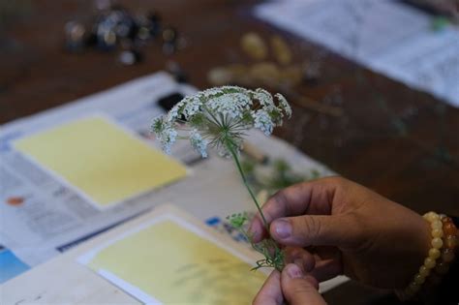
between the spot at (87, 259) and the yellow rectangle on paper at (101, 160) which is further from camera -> yellow rectangle on paper at (101, 160)
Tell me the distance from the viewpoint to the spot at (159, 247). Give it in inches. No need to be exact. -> 33
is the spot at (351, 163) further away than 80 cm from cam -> Yes.
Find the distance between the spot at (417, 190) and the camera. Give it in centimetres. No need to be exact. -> 95
